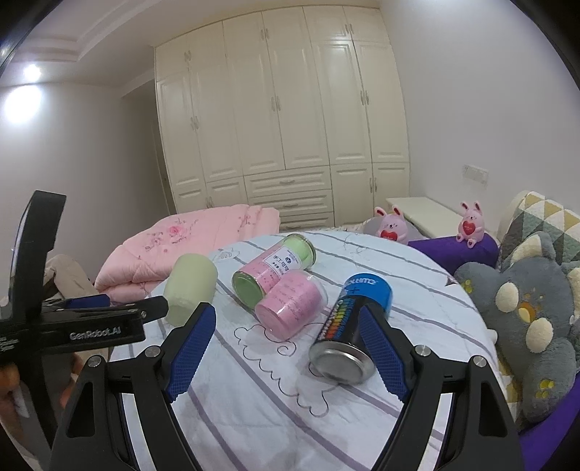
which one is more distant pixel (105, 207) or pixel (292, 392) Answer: pixel (105, 207)
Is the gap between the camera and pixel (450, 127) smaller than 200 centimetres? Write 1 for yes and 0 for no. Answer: 1
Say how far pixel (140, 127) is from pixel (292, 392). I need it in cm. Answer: 378
